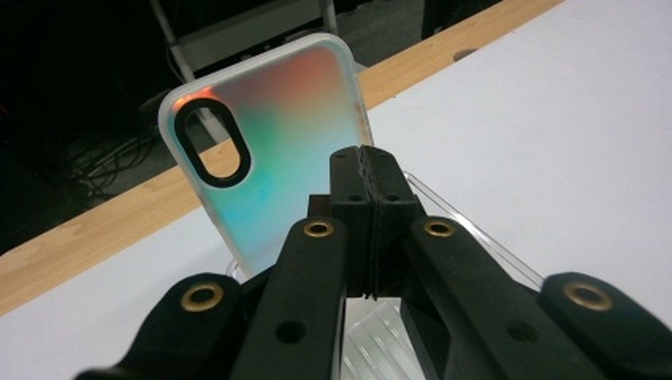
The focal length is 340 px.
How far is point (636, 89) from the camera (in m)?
0.309
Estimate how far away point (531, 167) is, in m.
0.261
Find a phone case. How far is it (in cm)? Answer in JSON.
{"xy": [286, 97], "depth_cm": 12.2}
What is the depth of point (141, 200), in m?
0.325
